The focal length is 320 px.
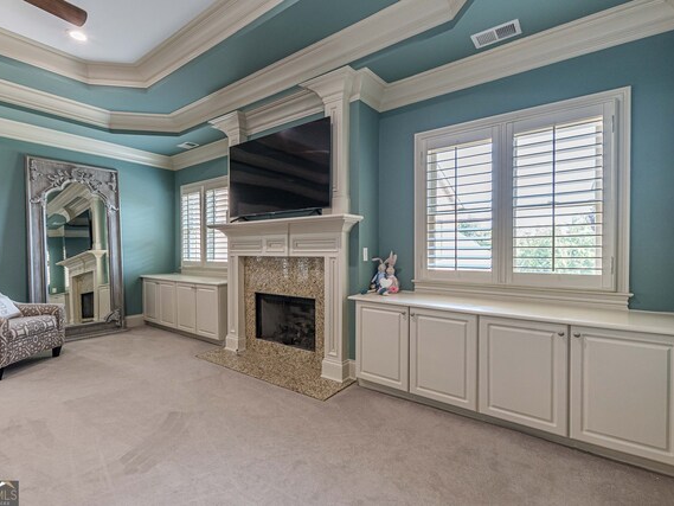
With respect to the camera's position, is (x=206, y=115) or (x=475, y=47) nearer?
(x=475, y=47)

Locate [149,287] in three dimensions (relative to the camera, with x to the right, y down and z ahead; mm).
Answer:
(-3121, 570, 5218)

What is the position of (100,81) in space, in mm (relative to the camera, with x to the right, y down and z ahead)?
(-2704, -1956, 3546)

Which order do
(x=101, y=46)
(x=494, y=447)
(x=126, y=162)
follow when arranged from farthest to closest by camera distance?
(x=126, y=162) > (x=101, y=46) > (x=494, y=447)

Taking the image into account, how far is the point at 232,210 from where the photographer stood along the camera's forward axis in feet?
13.2

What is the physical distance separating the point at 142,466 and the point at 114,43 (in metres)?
3.72

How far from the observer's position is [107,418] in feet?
7.83

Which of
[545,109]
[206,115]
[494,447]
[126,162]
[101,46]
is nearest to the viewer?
[494,447]

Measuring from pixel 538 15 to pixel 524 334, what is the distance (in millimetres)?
2284

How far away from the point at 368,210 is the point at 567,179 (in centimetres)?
165

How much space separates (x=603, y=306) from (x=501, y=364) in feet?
2.90

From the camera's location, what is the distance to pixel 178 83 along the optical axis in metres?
3.55

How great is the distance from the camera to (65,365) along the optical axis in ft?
11.4

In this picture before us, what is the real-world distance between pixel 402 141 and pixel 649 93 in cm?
182

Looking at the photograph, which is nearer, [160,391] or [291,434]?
[291,434]

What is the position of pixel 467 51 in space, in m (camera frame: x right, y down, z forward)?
(1.10, -1.71, 2.80)

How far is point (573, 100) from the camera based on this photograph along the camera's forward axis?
2.56 metres

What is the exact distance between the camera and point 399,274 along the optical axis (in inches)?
134

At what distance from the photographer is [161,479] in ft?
5.81

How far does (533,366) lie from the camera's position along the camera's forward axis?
2.26 metres

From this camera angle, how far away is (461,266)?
9.98 feet

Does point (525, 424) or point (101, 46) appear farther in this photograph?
point (101, 46)

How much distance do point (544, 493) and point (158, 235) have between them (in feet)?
19.6
